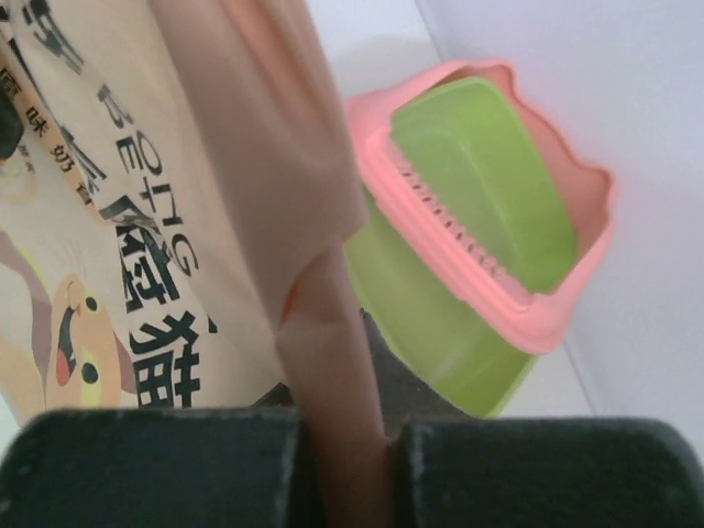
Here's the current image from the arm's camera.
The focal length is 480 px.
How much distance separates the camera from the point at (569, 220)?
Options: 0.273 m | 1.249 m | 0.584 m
0.584 m
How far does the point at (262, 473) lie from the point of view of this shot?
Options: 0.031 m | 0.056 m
0.031 m
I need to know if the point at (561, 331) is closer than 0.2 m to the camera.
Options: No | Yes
No
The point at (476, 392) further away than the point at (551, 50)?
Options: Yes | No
No
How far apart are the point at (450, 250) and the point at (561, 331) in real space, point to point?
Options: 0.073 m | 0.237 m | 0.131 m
0.131 m
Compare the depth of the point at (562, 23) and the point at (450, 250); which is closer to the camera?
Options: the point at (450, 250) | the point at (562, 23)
the point at (450, 250)
